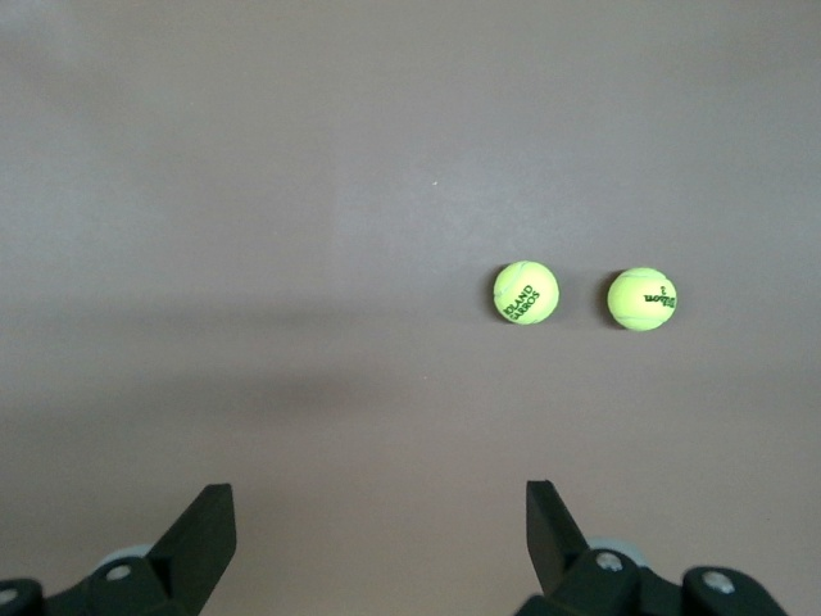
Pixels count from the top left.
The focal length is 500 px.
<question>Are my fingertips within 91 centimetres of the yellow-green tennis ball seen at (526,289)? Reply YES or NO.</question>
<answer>YES</answer>
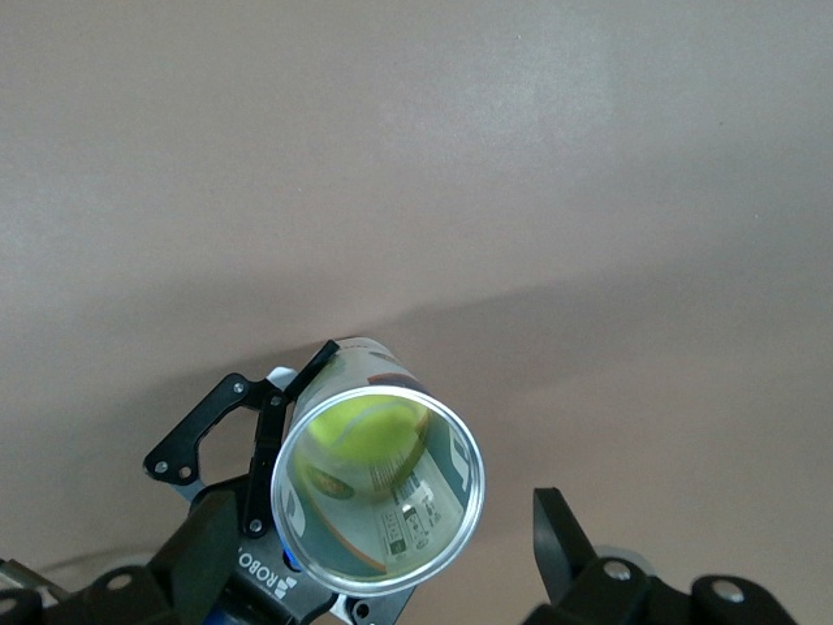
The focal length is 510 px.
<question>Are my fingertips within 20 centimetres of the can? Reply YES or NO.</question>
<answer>YES</answer>
